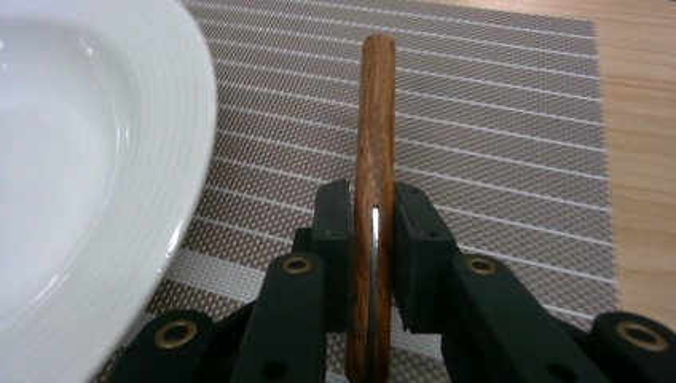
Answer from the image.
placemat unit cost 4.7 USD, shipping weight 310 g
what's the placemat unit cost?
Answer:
The placemat unit cost is 4.7 USD.
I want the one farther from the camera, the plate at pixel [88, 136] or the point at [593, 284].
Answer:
The plate at pixel [88, 136].
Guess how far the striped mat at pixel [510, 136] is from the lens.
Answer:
13.0 cm.
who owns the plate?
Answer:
Can't tell from the photo.
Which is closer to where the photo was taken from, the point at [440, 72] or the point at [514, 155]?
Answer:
The point at [514, 155].
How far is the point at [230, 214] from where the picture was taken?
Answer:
12.2 cm.
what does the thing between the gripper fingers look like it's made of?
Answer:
It looks like brown wood, with a strip of shiny metal set into it.
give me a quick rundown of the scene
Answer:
A black two-fingered gripper is holding a slim brown wooden handle upright in the frame. Under it is a grey-brown woven placemat with pale stripes, on a light wood surface. Part of a white ridged-rim plate shows on the left.
